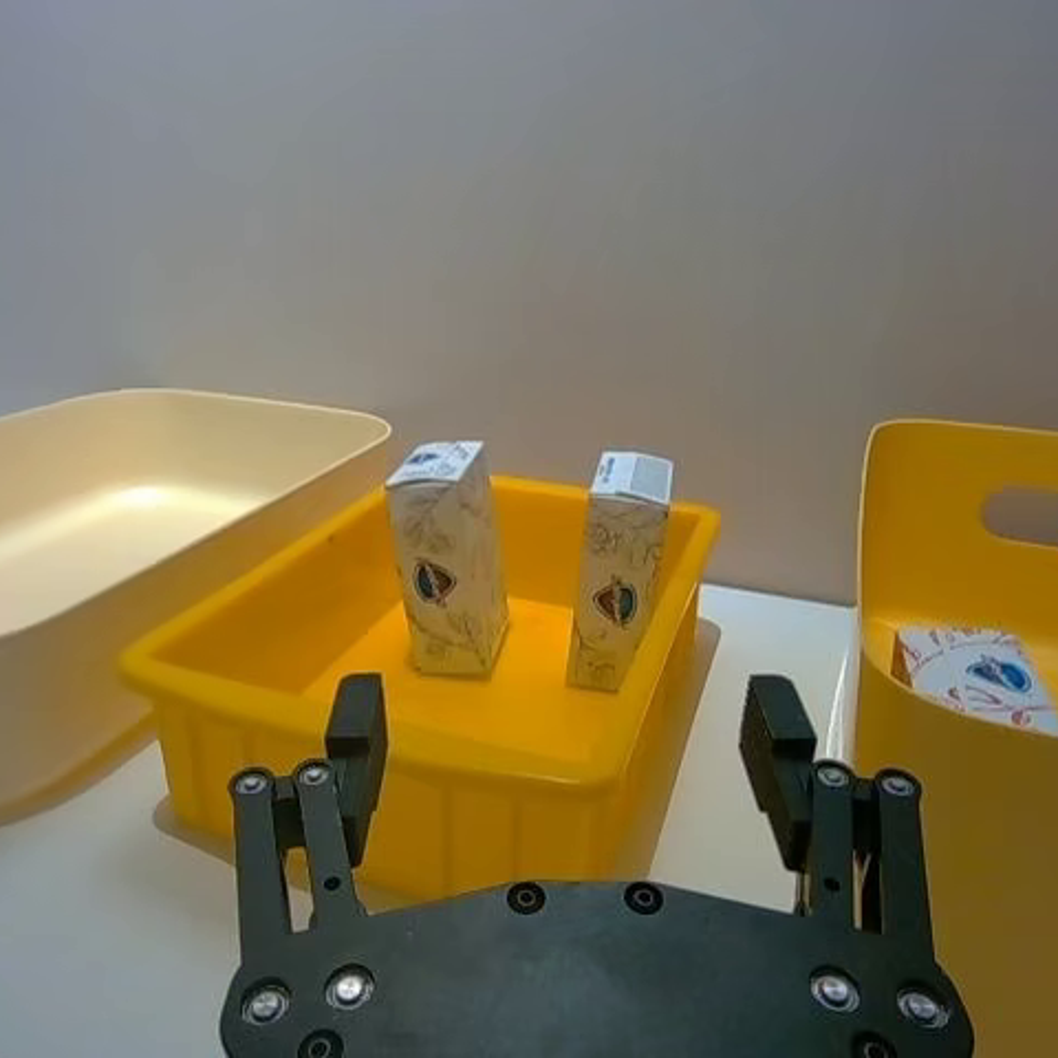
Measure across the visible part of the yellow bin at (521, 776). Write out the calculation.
Physical size ≈ 24.2 cm
Opposite edges: (135, 645), (690, 716)
Apparent size = √((690 − 135)² + (716 − 645)²) = 560 px
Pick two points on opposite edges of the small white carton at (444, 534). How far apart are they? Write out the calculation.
Physical size ≈ 11.0 cm
Opposite edges: (432, 443), (463, 672)
Apparent size = √((463 − 432)² + (672 − 443)²) = 231 px
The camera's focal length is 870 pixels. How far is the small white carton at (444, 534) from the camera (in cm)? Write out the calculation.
Depth = focal length × physical size / apparent size = 870 × 11.0 / 231 = 41.4 cm
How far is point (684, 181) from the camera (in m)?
0.460
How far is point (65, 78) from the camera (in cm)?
57.5
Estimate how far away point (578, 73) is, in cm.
45.9
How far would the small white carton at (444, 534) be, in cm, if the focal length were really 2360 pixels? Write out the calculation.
Depth = focal length × physical size / apparent size = 2360 × 11.0 / 231 = 112.4 cm
